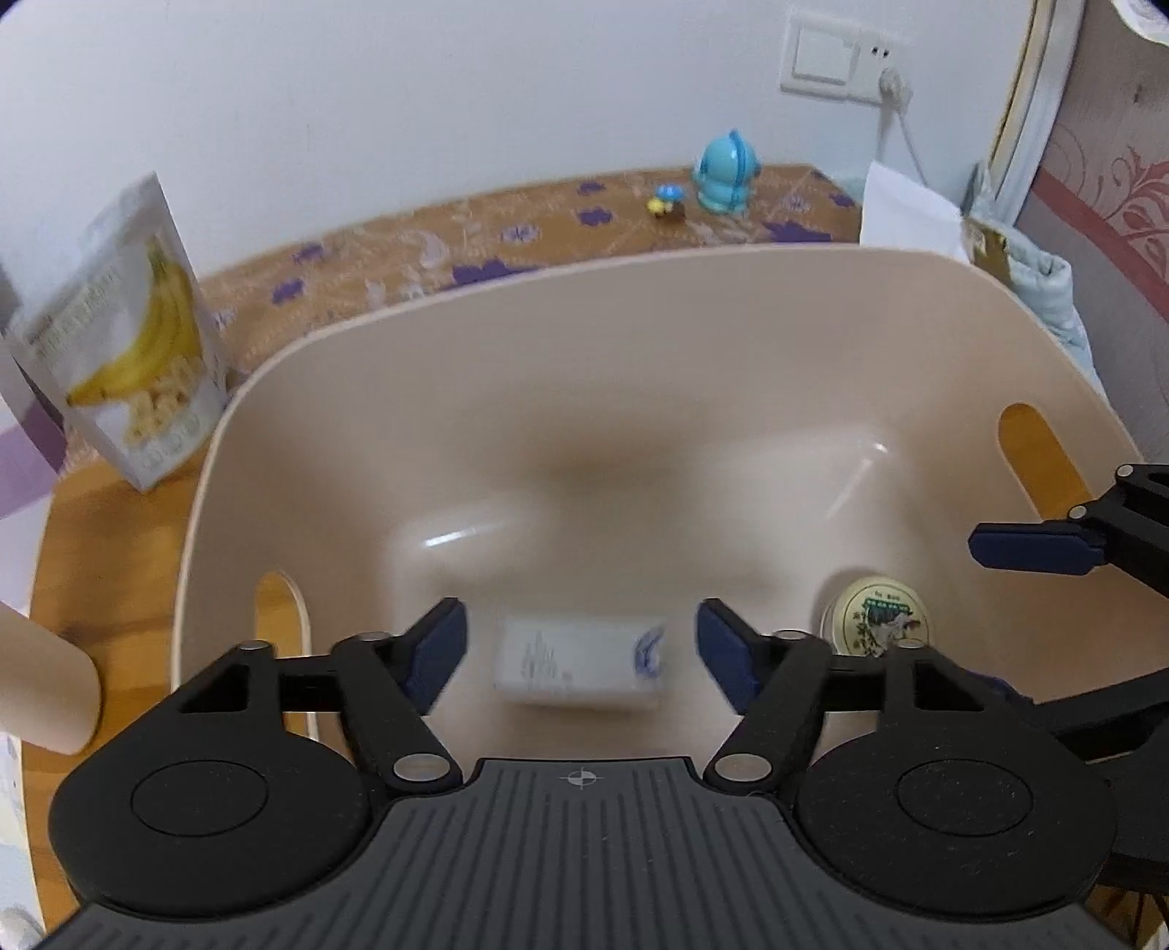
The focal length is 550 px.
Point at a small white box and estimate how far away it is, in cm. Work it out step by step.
Position in the image: (581, 662)
Endpoints: (495, 662), (663, 662)
Span in pixels = 663 - 495 = 168 px
Physical span ≈ 6.3 cm
Depth = focal length · physical span / span in pixels = 550 · 6.3 / 168 = 20.6 cm
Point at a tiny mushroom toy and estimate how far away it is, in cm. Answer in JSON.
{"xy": [665, 202], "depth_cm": 38.1}
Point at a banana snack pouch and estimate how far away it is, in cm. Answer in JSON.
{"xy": [139, 344], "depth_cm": 21.8}
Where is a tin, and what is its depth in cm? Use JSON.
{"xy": [881, 622], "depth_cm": 19.2}
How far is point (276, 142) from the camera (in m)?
0.33
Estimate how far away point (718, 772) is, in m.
0.06
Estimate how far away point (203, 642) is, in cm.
10.4
